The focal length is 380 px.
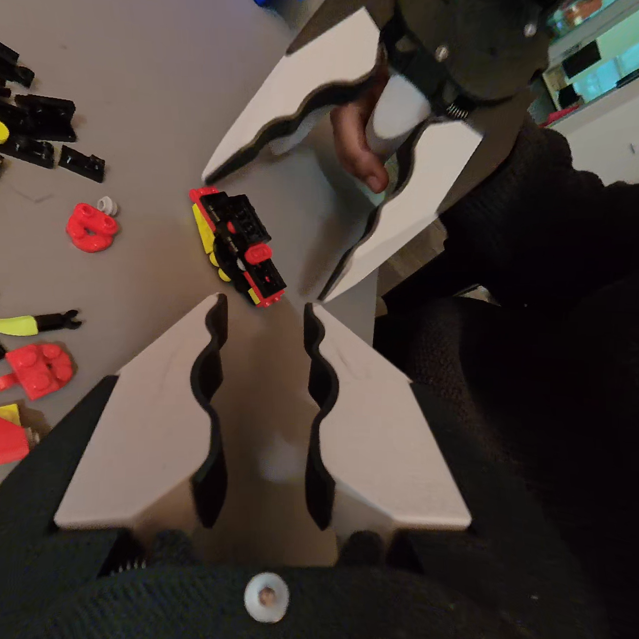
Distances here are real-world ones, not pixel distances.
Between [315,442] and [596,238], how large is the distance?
1.149 feet

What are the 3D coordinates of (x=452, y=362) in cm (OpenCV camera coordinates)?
(8.6, 2.9, 26.4)

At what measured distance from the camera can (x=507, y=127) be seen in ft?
0.62

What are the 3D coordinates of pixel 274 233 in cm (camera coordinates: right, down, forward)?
(-2.8, -5.0, 22.6)

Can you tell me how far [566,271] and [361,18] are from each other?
272mm

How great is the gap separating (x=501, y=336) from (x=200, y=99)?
25.1 cm

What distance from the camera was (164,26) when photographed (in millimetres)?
210

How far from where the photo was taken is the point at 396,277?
1.94m

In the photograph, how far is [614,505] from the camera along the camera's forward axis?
17.7 centimetres

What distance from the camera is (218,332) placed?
4.29 inches

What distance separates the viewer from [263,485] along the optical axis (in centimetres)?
16.2

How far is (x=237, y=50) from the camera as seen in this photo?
25.7 cm

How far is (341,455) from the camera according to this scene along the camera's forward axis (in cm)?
7.4

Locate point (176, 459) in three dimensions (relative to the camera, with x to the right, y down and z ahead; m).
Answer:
(-0.028, 0.027, 0.069)

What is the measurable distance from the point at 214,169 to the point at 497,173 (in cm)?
24.7

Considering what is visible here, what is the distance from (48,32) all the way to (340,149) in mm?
158

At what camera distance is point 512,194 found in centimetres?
33.7
